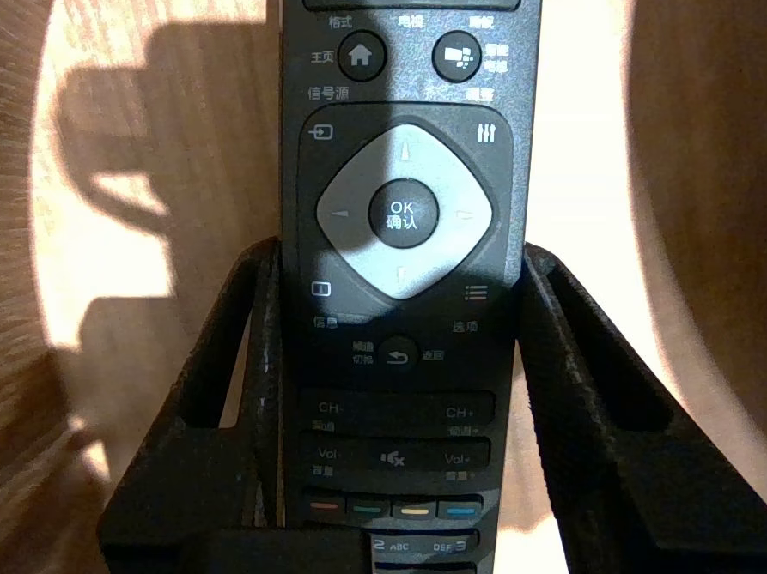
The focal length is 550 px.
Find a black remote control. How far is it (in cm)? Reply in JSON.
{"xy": [409, 30], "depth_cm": 8.2}
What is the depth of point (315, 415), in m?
0.09
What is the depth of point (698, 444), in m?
0.06
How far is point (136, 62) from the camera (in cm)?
13.5
